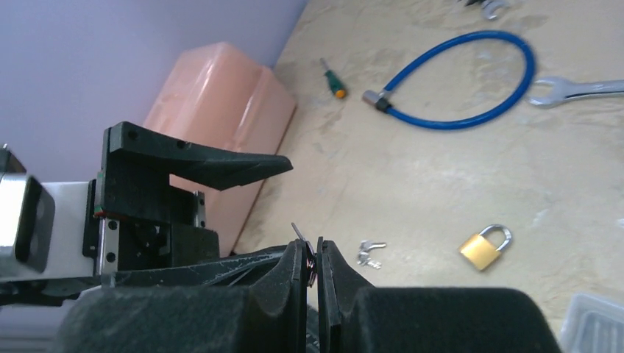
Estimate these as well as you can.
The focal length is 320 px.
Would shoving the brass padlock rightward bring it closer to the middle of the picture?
no
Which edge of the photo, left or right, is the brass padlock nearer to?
right
